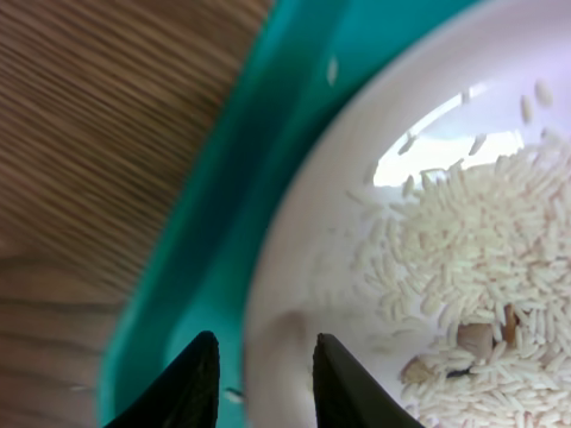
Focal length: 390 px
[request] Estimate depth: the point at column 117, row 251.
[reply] I'd estimate 12.0 cm.
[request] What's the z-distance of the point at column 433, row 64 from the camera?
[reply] Roughly 10.5 cm.
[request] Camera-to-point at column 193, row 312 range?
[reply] Roughly 11.7 cm from the viewpoint.
